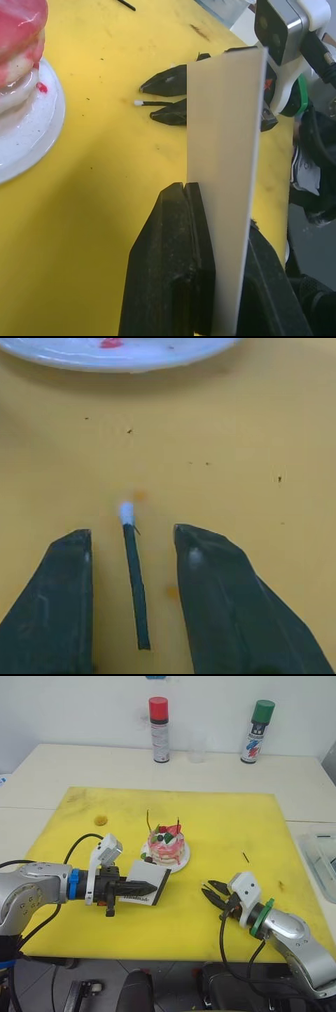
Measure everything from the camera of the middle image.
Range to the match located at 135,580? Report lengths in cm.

10.0

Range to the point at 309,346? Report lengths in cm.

19.4

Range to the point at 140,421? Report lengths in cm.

14.3

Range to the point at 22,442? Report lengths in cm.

12.9

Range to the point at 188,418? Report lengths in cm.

14.7

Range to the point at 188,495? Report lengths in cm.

12.1

